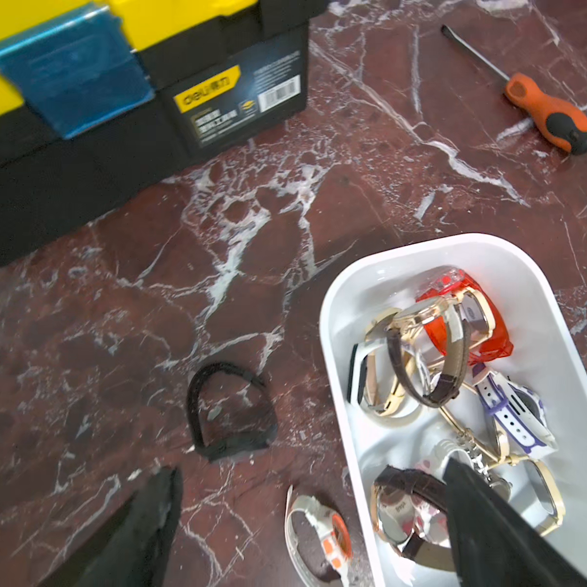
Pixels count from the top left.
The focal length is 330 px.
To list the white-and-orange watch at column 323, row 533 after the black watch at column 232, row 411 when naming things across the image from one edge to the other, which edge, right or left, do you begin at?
left
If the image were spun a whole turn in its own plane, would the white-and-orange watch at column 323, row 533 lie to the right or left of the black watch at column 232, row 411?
right
